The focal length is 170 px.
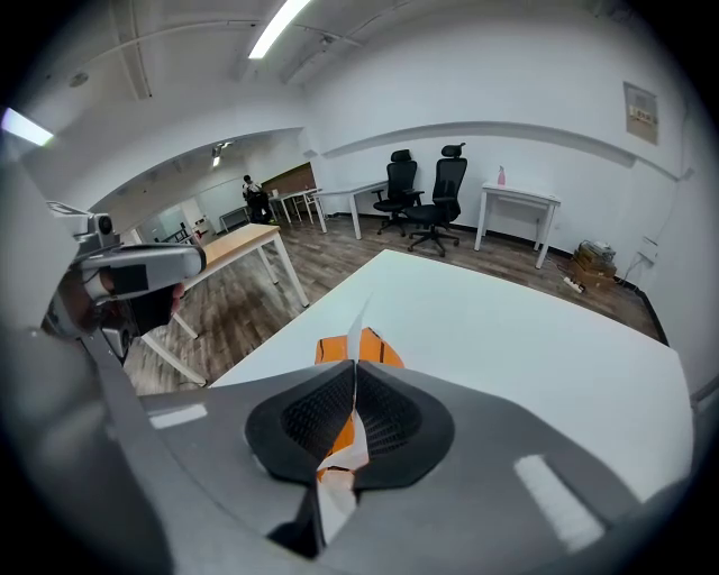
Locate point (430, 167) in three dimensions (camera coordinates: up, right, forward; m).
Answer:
(1.412, 0.881, 1.797)

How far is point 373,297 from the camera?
328mm

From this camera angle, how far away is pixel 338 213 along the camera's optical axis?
138.98 inches

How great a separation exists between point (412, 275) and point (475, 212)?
81.14 inches

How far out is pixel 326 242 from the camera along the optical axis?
251.1 centimetres

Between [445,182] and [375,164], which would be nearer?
[445,182]

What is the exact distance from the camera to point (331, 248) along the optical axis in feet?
7.524

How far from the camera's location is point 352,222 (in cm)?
295.3

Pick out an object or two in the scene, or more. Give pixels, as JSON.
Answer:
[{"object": "orange box", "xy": [380, 348]}, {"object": "white tissue", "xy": [358, 321]}, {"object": "table", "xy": [517, 338]}]

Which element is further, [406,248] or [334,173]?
[334,173]

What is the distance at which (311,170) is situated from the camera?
3218 mm

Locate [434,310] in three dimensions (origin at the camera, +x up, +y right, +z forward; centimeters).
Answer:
(-4.8, 12.3, 26.6)

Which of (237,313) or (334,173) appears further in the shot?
(334,173)

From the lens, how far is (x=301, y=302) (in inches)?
58.11

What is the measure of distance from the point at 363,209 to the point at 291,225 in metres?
1.969

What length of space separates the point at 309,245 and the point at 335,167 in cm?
160.3

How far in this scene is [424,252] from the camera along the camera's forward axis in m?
1.745

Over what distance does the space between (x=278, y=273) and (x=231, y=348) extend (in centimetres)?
107.6
